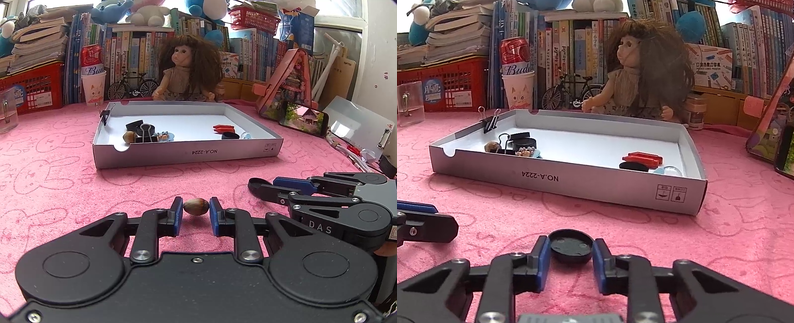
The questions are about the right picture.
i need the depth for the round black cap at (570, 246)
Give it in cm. around 15.9 cm
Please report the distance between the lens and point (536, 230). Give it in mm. around 198 mm
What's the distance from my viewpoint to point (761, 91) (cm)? around 53.6 cm
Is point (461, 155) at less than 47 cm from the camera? yes
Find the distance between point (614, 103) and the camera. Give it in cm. around 53.7 cm
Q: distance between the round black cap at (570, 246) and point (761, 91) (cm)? around 60.6 cm
